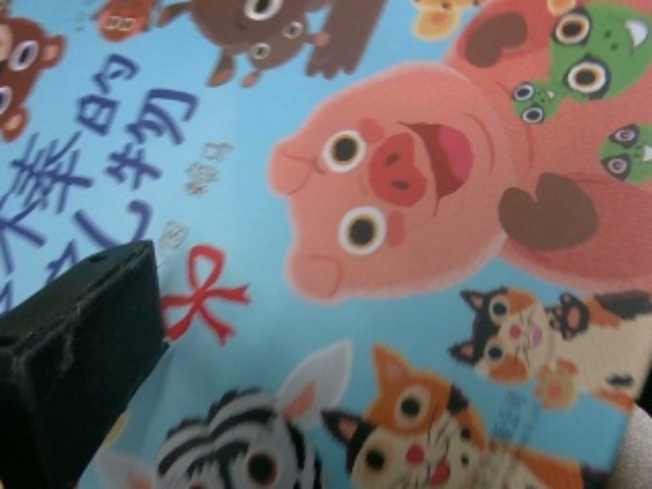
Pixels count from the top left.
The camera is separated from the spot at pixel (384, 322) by 0.08 metres.
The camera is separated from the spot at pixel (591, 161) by 0.08 metres.
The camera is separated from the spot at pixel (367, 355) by 0.08 metres.
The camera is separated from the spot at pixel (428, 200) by 0.09 metres.
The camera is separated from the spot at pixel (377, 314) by 0.08 metres.
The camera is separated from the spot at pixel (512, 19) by 0.09 metres.
